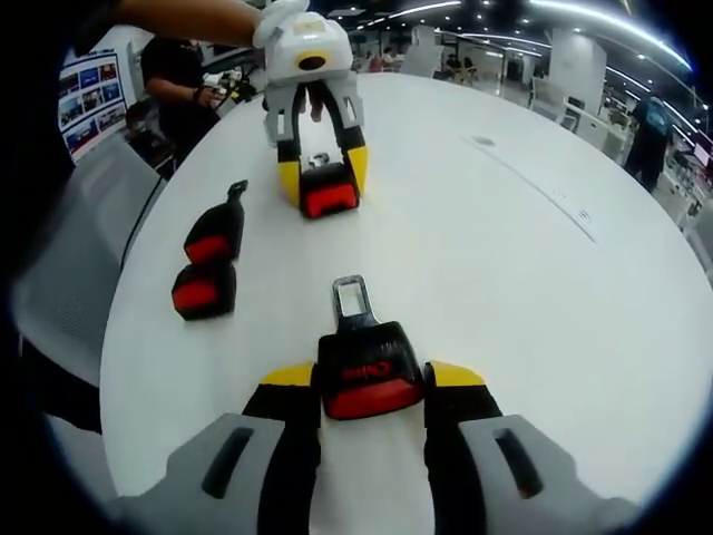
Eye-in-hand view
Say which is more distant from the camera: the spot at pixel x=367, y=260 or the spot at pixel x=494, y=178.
The spot at pixel x=494, y=178
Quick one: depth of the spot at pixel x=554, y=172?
Around 28.8 cm
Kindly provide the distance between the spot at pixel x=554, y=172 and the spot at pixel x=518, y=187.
Around 14.6 cm
